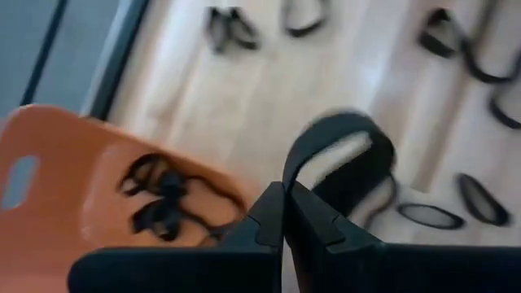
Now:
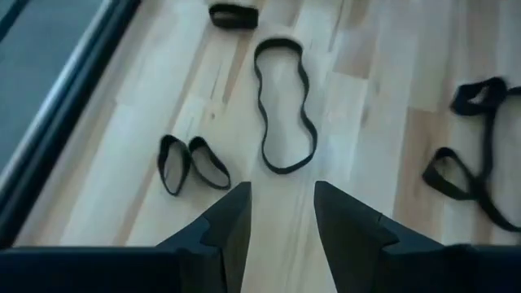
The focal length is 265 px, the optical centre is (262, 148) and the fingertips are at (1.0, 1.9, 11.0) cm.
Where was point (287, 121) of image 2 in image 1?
out of view
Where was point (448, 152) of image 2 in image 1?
[444, 16]
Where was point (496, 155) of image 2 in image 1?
[494, 20]
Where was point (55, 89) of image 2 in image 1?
out of view
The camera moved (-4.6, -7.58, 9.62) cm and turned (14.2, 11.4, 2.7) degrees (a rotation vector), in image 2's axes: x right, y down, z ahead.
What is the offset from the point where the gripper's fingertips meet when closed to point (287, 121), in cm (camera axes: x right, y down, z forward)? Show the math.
Same point in image 1: out of view, so can't triangulate
Depth ≈ 26.4 cm
Right of the camera = (x - centre x) × depth / focal length = (287 - 262) × 26.4 / 265 = 2.5 cm
Down from the camera = (y - centre y) × depth / focal length = (121 - 148) × 26.4 / 265 = -2.7 cm
Offset = (right, down, depth) - fingertips = (2.5, -2.7, 26.4) - (1.0, 1.9, 11.0) = (1.5, -4.6, 15.4) cm
Between the fingers? no
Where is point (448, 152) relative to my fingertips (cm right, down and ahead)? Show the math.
Same point in image 1: (444, 16)
Lens distortion: small
With the camera's turn undone = (444, 16) rotated by (-14.2, -11.4, -2.7) degrees = (360, 93)
Shift in x = 360 - 448 = -88 px
Pixels from centre = 360 - 262 = 98 px
Depth = (focal length × move right - pixels from centre × move ahead) / shift = (265 × (-4.6) - 98 × 9.62) / (-88) = (-1219 - 942.76) / (-88) = -2161.76 / (-88) = 24.6 cm
Right of the camera ≈ 17.5 cm
Down from the camera ≈ 0.3 cm
Offset = (right, down, depth) - fingertips = (17.5, 0.3, 24.6) - (1.0, 1.9, 11.0) = (16.5, -1.6, 13.6) cm
Between the fingers? no
